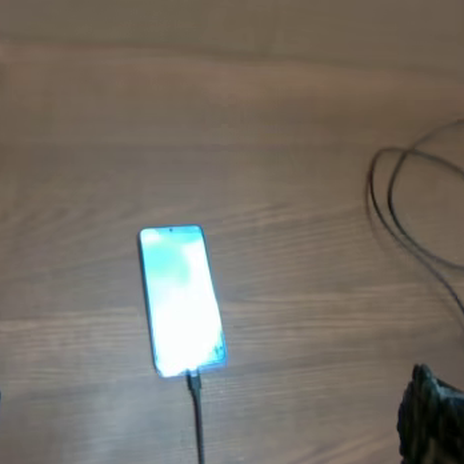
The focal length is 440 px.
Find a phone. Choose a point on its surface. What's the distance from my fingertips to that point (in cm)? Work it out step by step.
Where the fingertips would meet: at (198, 394), depth ≈ 9.5 cm
Phone: at (184, 319), depth ≈ 45.9 cm
Forward = object depth − fingertip depth = 45.9 − 9.5 = 36.4 cm
Right of the fingertips ≈ -1.8 cm
Down from the fingertips ≈ 4.9 cm
Total distance = √(forward² + right² + down²) = √(36.4² + (-1.8)² + 4.9²) = 36.8 cm
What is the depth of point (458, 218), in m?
0.623
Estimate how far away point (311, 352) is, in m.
0.487
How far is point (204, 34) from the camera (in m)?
0.607
